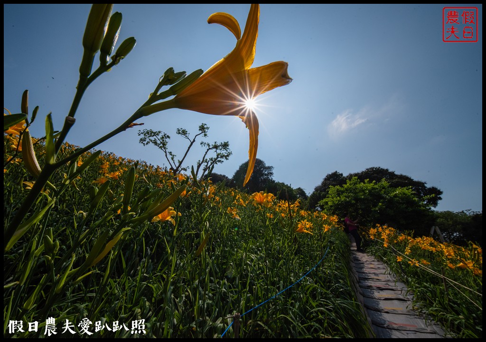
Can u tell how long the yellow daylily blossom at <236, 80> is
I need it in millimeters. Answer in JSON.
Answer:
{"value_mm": 135}
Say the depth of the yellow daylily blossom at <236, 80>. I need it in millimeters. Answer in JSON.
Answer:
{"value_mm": 180}
